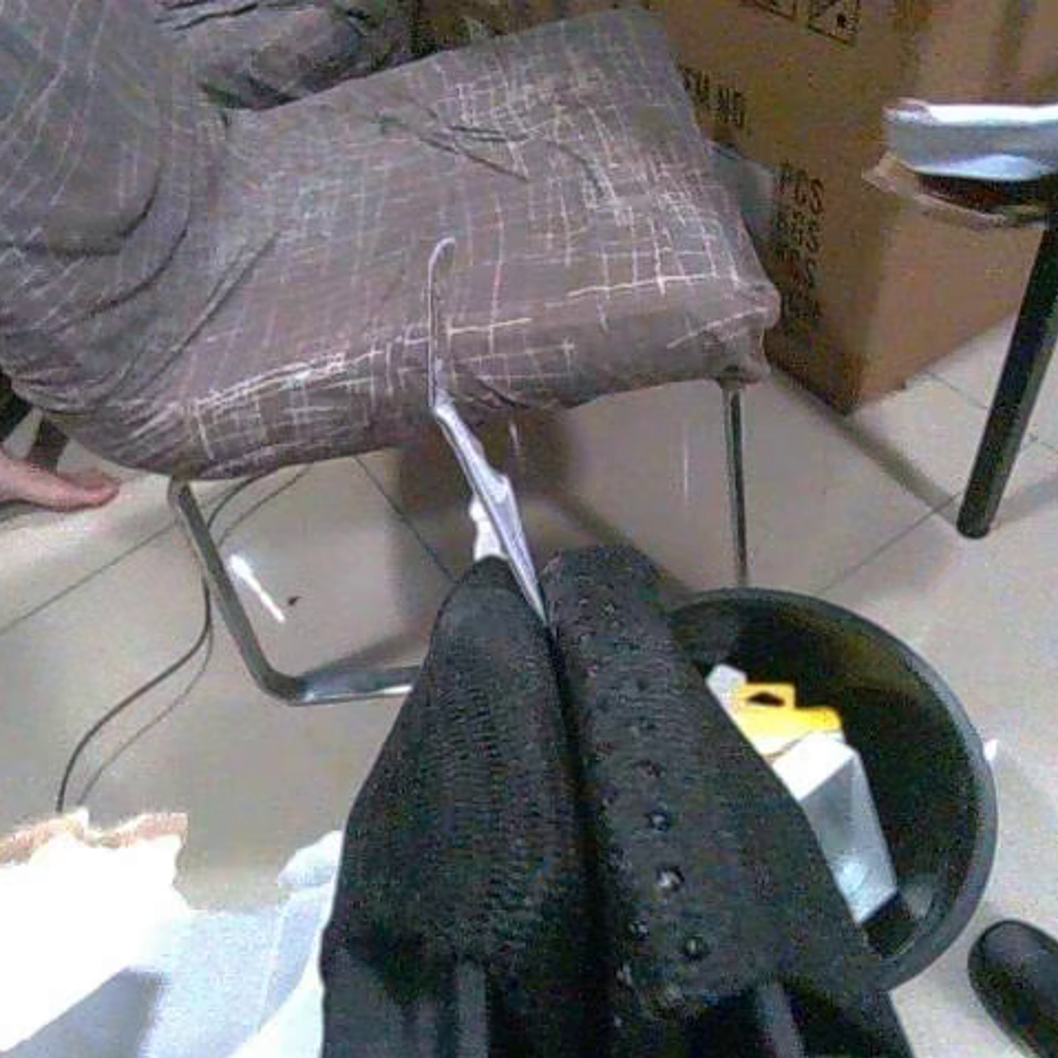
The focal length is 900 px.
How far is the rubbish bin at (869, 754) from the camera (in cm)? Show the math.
Actual span ≈ 21.2 cm
Endpoints: (770, 590), (968, 919)
Span in pixels = √((968 − 770)² + (919 − 590)²) = 384 px
Distance = focal length × actual span / span in pixels = 900 × 21.2 / 384 = 49.7 cm
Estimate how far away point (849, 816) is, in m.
0.587
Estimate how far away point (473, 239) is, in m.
0.597
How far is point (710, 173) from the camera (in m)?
0.597
